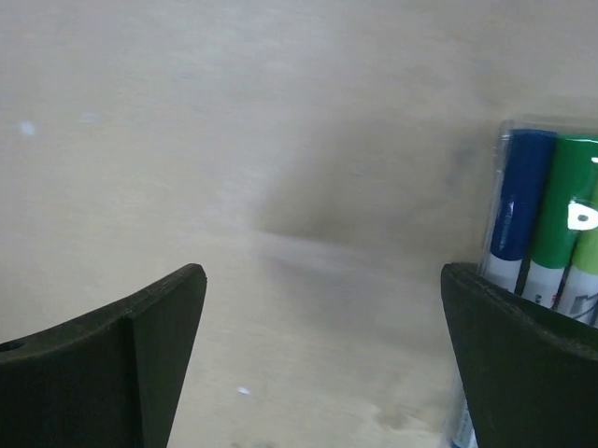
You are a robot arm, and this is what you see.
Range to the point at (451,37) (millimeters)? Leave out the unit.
117
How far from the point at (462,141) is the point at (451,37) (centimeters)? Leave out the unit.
3.1
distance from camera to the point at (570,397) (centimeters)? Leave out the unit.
6.8
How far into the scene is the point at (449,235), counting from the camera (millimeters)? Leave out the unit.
142
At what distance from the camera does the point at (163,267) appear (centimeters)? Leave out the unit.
19.9
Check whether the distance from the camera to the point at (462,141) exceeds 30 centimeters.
No.
